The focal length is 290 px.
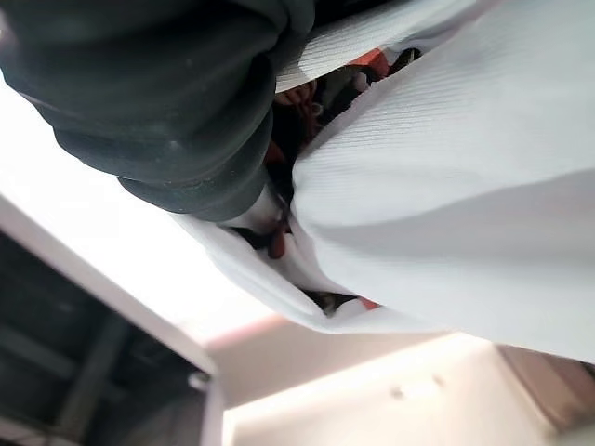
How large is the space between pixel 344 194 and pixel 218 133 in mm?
39

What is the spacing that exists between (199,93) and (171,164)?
0.055 ft

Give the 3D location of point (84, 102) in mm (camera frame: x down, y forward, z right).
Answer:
(-22, 47, -33)

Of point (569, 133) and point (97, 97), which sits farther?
point (569, 133)

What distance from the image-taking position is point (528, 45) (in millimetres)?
60

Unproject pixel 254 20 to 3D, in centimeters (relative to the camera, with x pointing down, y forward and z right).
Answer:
(-3.6, 4.9, -0.5)

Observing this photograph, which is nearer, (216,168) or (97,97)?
(97,97)

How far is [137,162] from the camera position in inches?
2.40

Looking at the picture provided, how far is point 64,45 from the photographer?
41 millimetres

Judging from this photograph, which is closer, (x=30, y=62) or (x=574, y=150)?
(x=30, y=62)

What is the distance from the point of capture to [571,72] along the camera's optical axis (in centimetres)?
6.0

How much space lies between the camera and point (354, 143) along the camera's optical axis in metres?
0.075

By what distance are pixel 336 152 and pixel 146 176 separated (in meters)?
0.047

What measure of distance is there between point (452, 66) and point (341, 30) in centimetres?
2.8

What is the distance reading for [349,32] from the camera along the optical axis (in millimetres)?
65

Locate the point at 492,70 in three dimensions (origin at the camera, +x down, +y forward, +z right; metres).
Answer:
(-0.037, 0.065, 0.046)

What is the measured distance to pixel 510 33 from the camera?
61 mm

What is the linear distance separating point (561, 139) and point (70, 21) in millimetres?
98

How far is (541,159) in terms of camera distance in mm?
72

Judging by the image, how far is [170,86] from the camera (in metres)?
0.048
